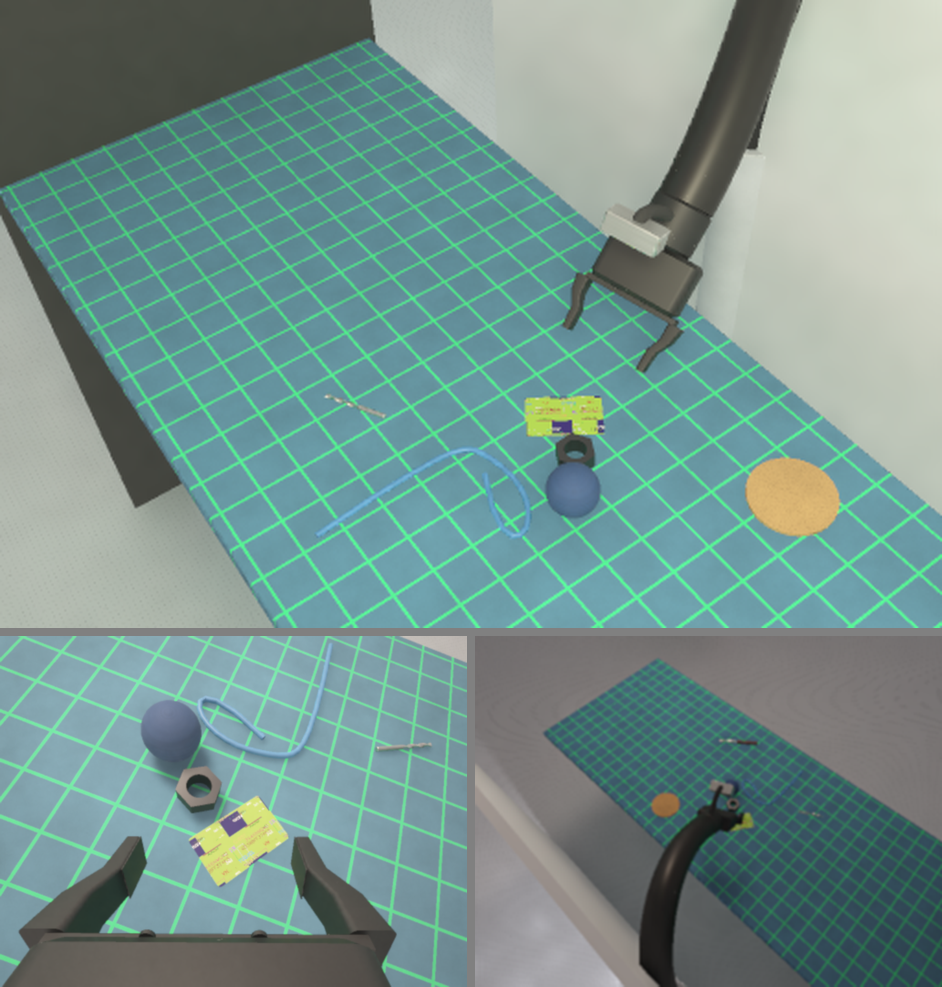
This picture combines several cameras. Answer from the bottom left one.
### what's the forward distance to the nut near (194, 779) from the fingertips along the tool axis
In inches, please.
Still 4.8 in.

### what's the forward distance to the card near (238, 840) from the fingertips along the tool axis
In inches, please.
Still 3.5 in.

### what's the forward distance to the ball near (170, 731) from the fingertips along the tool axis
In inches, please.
Still 4.3 in.

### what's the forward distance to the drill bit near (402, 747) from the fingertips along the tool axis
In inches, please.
Still 7.6 in.

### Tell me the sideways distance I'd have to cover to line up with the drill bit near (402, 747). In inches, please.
Roughly 8.2 in right.

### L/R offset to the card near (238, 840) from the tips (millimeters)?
13 mm right to line up with the card near (238, 840).

